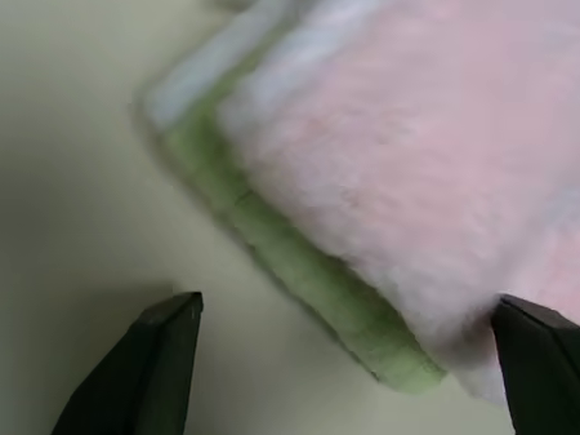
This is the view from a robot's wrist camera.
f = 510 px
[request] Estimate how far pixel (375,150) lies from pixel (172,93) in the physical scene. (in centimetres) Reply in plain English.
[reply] It's about 5.7 centimeters.
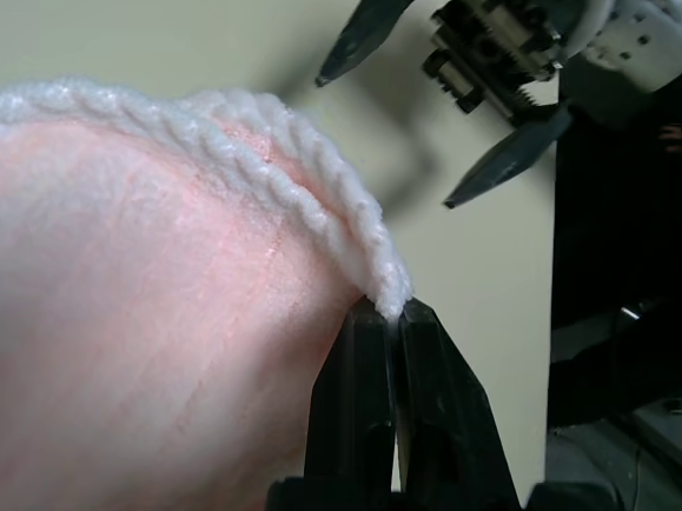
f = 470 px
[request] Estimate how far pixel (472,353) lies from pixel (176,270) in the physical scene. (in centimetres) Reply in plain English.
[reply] It's about 15.9 centimeters.
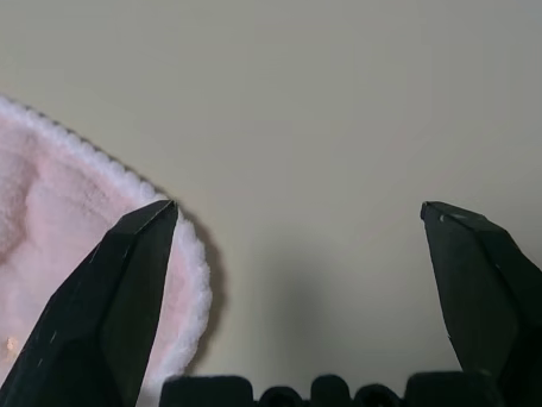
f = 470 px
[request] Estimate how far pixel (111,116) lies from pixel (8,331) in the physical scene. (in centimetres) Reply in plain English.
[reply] It's about 10.7 centimeters.
